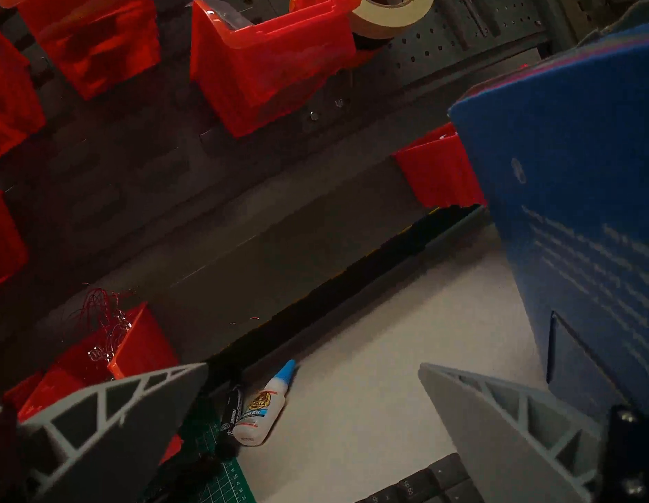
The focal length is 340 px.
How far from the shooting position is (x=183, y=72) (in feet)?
1.076

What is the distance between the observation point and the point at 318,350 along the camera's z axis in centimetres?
39.4

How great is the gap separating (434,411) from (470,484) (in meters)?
0.081

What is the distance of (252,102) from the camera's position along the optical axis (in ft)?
0.791

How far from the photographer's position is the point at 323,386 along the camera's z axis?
12.65 inches

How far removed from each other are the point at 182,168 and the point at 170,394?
0.967ft

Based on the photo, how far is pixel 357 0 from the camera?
0.718 feet

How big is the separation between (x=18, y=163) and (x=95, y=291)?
0.149m

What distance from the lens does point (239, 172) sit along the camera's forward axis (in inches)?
14.00

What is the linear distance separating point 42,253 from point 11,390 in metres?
0.135

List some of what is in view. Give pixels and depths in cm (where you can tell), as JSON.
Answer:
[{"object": "box wall", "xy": [613, 269]}, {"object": "glue bottle", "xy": [259, 411], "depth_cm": 30.0}]

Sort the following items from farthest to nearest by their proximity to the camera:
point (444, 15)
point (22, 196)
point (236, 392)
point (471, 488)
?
point (444, 15) → point (236, 392) → point (22, 196) → point (471, 488)

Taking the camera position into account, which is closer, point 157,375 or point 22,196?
point 157,375

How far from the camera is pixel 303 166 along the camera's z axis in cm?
38.4

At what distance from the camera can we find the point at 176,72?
12.81 inches

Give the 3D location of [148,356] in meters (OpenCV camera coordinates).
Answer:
(-0.128, 0.075, 0.226)

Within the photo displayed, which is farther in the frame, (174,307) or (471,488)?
(174,307)

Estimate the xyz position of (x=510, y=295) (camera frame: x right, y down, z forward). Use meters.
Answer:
(0.178, 0.041, 0.310)
